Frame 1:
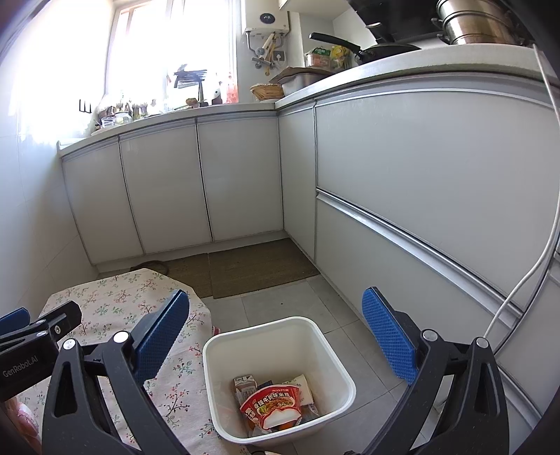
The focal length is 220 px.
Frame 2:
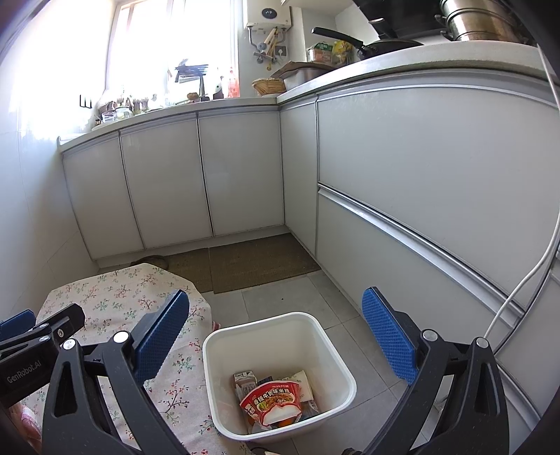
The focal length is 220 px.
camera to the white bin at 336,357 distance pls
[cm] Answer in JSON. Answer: {"result_cm": 30.7}
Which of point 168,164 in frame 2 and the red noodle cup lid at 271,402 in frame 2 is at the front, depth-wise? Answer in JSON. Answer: {"result": "red noodle cup lid at 271,402 in frame 2"}
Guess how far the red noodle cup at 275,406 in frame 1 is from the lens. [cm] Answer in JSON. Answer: {"result_cm": 33.6}
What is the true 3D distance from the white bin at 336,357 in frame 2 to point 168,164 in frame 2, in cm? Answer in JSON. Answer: {"result_cm": 99.4}
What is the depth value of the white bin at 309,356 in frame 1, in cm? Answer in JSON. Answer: {"result_cm": 41.1}
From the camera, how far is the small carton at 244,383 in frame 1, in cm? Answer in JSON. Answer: {"result_cm": 39.9}
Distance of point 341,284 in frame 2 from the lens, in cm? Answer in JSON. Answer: {"result_cm": 71.0}
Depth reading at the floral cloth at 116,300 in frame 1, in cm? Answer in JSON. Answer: {"result_cm": 44.0}
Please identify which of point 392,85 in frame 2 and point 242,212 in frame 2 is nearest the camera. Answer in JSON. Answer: {"result": "point 392,85 in frame 2"}
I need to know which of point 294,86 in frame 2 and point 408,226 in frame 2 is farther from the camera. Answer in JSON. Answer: {"result": "point 294,86 in frame 2"}
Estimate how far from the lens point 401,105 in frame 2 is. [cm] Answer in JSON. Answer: {"result_cm": 32.3}
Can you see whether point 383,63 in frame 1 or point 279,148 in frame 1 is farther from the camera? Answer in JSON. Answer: {"result": "point 279,148 in frame 1"}
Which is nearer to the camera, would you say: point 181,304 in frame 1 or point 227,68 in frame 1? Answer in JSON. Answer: {"result": "point 181,304 in frame 1"}
